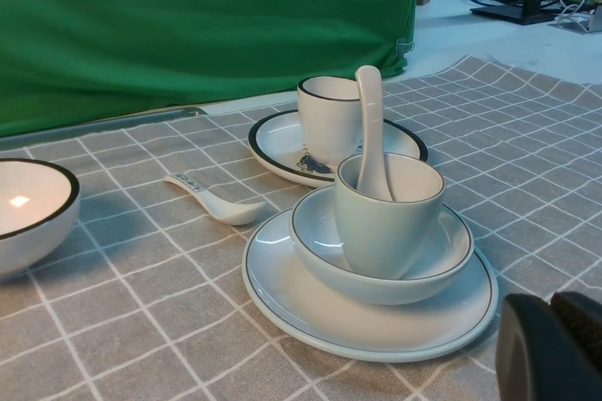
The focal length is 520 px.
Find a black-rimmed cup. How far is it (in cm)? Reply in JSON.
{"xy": [330, 114], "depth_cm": 49.2}
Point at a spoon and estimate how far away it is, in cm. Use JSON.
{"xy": [236, 214], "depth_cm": 42.9}
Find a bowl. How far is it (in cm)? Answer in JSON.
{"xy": [25, 189], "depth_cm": 38.6}
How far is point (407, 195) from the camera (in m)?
0.363
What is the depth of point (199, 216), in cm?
44.2
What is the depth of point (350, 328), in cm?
33.8
